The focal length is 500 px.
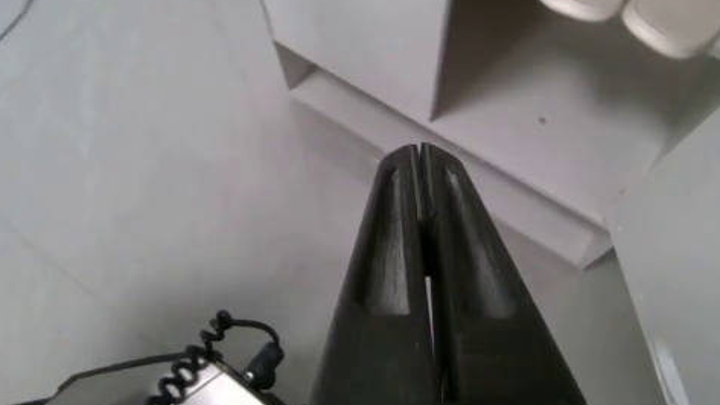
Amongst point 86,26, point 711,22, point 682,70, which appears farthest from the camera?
point 86,26

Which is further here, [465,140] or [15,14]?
[15,14]

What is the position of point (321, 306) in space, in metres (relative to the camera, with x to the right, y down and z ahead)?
(-0.058, 0.164, 0.800)

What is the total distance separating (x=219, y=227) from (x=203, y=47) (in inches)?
15.38

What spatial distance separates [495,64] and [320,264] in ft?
1.370

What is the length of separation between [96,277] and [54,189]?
7.73 inches

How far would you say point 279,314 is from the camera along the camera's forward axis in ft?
2.623

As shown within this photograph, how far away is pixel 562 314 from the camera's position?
2.566 ft

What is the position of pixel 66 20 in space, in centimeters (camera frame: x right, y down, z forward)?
(-61.0, -38.0, 106.6)

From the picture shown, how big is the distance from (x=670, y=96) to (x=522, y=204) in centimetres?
26.9

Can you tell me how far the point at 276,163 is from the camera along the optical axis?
89.6 cm

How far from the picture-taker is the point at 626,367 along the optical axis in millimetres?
746

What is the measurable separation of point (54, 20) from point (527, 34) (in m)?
0.956

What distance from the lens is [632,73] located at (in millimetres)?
728

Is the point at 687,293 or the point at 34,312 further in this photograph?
the point at 34,312

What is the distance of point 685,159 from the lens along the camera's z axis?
18.75 inches

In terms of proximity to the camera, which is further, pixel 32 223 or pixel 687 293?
pixel 32 223

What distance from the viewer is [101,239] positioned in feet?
2.857

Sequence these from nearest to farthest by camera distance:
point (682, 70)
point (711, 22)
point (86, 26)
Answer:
point (711, 22) < point (682, 70) < point (86, 26)

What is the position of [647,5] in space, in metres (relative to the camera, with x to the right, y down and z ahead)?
(0.271, -0.186, 0.453)

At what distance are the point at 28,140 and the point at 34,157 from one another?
0.134 feet

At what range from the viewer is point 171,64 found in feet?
3.282

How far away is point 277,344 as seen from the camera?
2.509 ft
